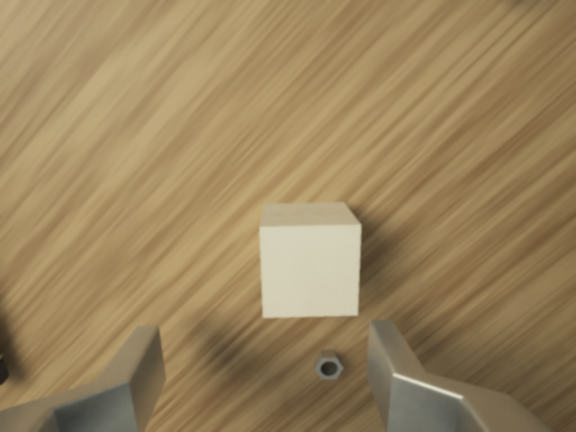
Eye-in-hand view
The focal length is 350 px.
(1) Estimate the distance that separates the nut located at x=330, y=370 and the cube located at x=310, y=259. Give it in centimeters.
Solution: Around 6.3 centimeters
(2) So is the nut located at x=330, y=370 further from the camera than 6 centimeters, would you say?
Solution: Yep
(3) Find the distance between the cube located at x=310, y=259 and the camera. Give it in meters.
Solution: Around 0.099 meters
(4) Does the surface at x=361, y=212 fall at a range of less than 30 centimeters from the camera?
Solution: Yep
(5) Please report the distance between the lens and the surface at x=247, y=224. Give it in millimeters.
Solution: Around 125 millimeters
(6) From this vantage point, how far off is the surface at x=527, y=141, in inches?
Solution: Around 4.7 inches
